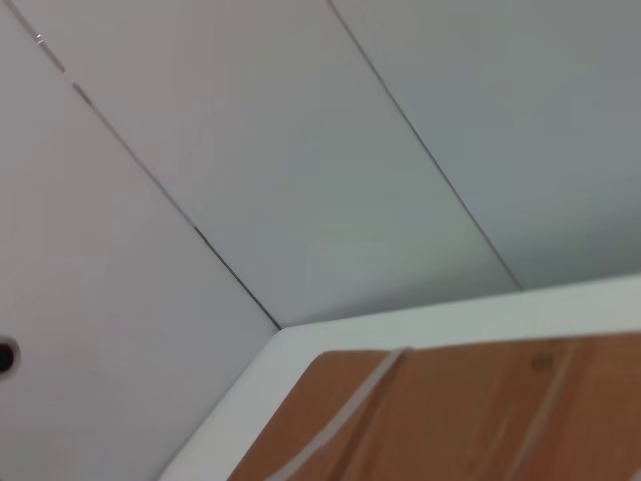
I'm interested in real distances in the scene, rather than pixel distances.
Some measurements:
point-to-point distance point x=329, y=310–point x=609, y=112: 51.0cm
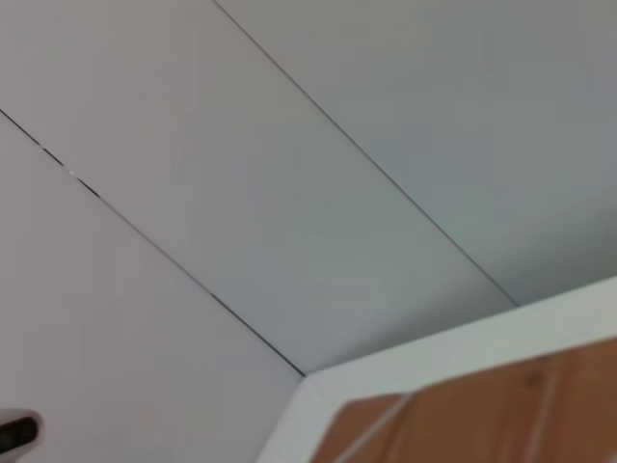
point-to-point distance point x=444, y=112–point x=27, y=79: 58.4cm
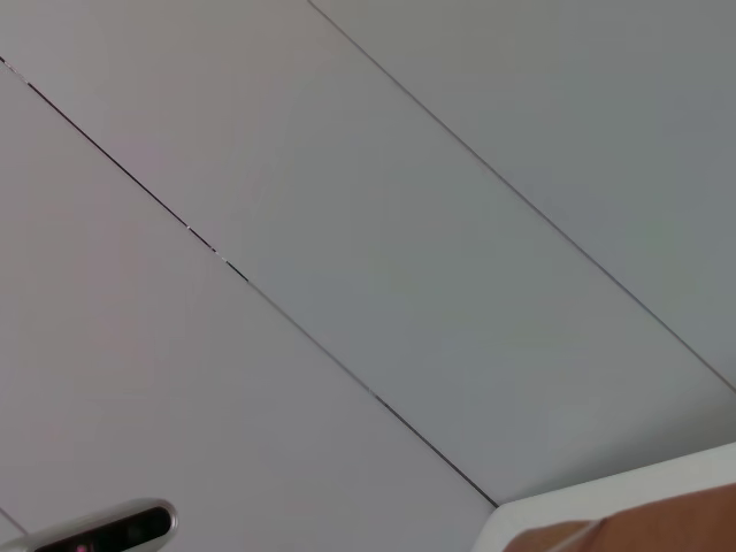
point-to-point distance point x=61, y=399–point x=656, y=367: 68.4cm
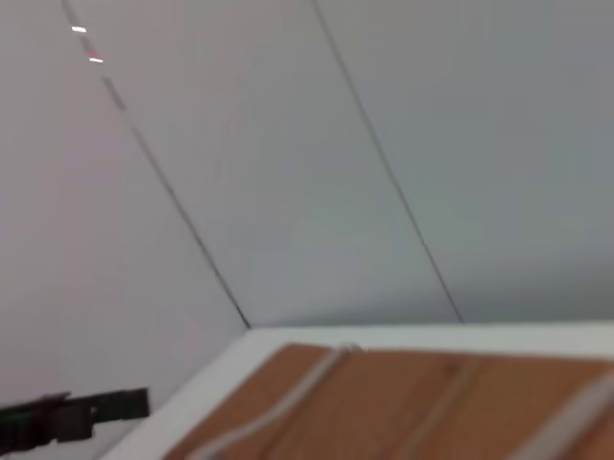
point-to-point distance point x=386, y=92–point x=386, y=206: 16.1cm
